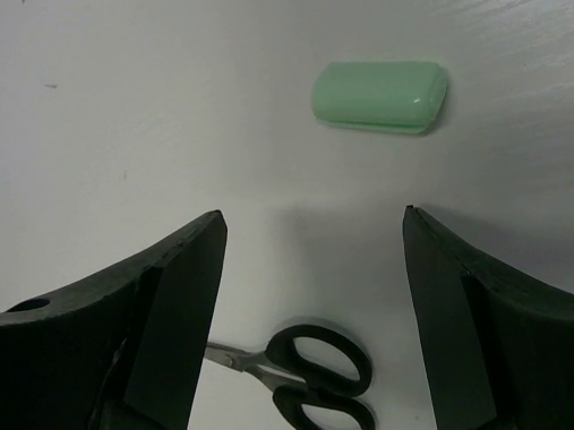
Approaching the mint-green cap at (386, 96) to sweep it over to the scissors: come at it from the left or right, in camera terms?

right

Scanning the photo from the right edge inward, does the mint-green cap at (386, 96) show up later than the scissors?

no

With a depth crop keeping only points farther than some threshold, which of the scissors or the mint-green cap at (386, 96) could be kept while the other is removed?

the scissors

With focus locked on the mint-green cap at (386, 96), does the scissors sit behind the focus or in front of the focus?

behind the focus

